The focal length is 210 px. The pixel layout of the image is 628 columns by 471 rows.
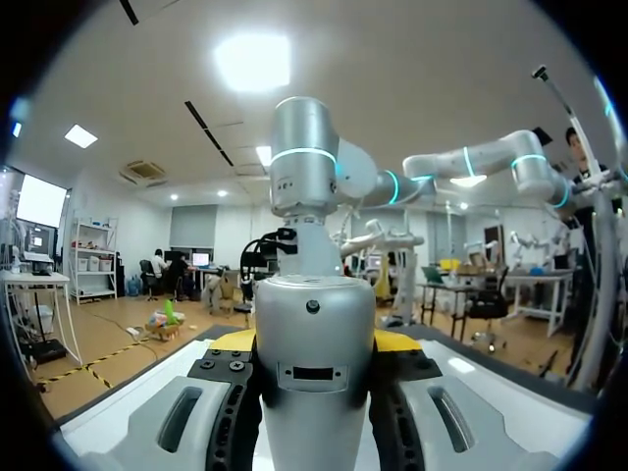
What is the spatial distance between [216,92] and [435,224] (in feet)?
16.650

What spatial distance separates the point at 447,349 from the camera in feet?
1.190

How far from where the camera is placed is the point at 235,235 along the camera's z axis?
15.100 ft

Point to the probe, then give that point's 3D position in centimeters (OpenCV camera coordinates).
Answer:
(315, 373), at (-0.1, 4.9, 6.7)

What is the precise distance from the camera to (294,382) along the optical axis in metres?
0.066

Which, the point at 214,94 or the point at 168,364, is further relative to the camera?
the point at 214,94

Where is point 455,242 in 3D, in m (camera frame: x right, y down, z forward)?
(3.250, 0.004, 4.178)

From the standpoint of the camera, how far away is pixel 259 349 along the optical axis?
3.02 inches

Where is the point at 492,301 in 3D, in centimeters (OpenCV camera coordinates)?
(191.9, 65.5, 163.9)

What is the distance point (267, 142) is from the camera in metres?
2.683

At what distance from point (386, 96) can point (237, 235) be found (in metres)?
4.128

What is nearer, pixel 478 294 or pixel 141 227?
pixel 478 294

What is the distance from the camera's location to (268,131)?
7.920ft

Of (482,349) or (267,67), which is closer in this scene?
(267,67)

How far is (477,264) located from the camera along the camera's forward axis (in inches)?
123.19

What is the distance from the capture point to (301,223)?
0.266 metres

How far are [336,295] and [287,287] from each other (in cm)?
1.8

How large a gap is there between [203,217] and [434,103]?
512.2 centimetres
